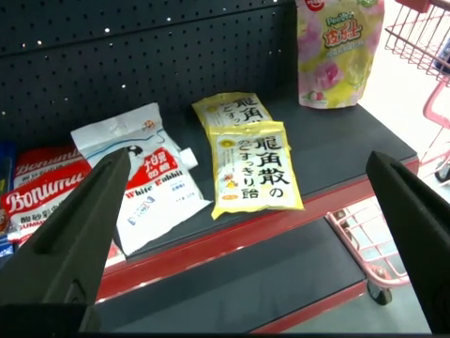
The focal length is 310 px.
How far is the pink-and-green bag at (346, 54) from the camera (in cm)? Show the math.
True span ≈ 14.5 cm
Edges: (298, 54), (373, 54)
Apparent span = 373 - 298 = 75 px
Depth = focal length × true span / apparent span = 310 × 14.5 / 75 = 59.9 cm
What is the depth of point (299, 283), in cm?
77.9
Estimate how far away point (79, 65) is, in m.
0.49
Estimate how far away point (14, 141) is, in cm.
52.8
